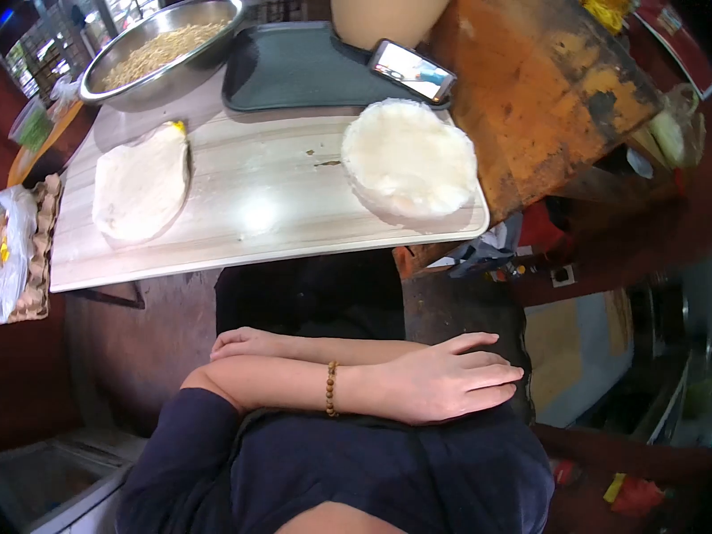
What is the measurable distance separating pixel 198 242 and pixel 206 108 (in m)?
0.269

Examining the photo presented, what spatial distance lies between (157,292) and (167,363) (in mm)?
308

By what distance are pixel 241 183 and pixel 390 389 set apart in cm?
34.1

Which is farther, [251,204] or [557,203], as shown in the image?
[557,203]

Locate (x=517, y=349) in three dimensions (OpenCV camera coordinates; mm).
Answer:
(825, 416, 1169)

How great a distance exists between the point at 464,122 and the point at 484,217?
203mm

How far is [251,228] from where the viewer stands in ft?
1.166

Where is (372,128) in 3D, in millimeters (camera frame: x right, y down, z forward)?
(27, -213, 383)

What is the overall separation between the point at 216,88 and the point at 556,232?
3.313 feet

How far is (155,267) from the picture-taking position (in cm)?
32.6

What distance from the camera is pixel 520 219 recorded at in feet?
2.315

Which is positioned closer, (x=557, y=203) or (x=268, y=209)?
(x=268, y=209)

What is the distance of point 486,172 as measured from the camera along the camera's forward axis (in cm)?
42.8

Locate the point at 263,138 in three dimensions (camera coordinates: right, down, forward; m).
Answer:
(-0.148, -0.209, 0.391)

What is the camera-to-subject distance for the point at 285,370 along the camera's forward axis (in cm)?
26.9

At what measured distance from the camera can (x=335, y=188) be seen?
0.390 metres

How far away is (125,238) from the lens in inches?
11.89

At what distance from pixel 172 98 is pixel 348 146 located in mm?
381

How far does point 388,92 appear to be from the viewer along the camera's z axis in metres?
0.445

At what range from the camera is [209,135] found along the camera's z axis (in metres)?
0.378
